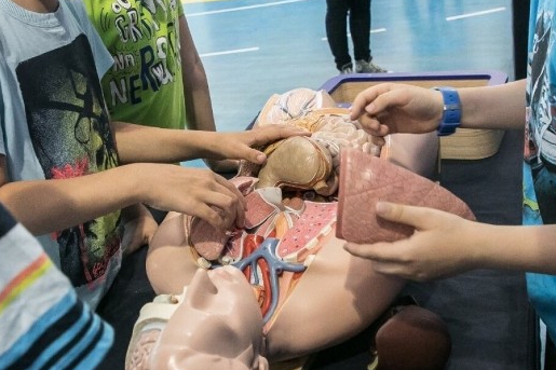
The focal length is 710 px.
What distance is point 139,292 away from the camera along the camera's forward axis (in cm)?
134

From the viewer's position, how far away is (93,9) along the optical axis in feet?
4.68

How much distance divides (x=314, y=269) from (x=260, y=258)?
10 centimetres

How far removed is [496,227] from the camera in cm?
90

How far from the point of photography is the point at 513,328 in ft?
3.81

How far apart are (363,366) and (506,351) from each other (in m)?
0.22

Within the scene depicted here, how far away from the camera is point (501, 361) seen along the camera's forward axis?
3.56 ft

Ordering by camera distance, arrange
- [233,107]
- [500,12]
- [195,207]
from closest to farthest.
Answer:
[195,207] < [233,107] < [500,12]

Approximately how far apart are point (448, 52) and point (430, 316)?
325cm

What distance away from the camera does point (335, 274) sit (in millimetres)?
1107

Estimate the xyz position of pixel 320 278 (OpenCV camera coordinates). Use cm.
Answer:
(6, 14, 111)

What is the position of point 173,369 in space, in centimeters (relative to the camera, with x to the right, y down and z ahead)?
(-13, 22, 85)

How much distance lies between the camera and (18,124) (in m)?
1.07

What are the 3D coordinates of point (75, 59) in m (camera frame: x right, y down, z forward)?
(-0.34, -0.21, 1.18)

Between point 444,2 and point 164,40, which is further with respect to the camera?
point 444,2

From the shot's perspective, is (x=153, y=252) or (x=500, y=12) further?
(x=500, y=12)

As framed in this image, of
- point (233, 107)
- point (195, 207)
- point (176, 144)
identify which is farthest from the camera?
point (233, 107)

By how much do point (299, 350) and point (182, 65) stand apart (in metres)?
1.08

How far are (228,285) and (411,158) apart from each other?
1.79 ft

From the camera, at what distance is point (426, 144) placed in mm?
1464

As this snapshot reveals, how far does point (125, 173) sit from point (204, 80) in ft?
3.08

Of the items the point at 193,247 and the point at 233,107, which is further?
the point at 233,107

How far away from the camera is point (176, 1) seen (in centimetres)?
177
